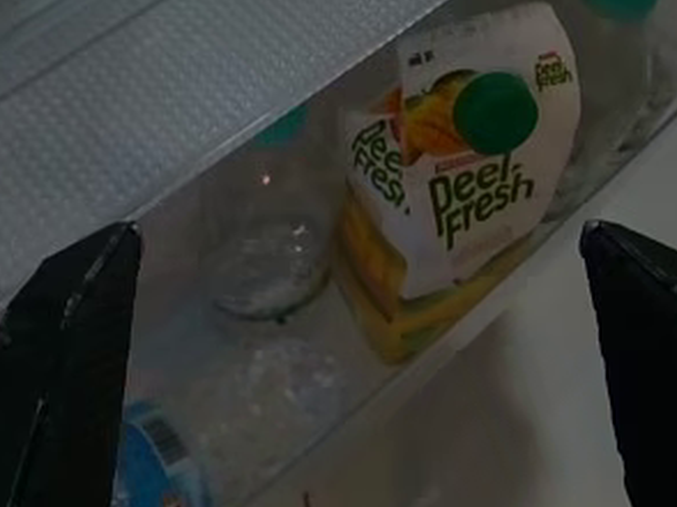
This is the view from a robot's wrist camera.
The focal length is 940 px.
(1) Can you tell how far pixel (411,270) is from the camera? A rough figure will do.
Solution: 0.34 metres.
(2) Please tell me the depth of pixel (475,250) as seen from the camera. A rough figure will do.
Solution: 0.35 metres.
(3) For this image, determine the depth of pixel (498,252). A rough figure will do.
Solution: 0.36 metres.
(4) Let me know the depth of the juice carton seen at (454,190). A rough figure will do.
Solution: 0.32 metres.
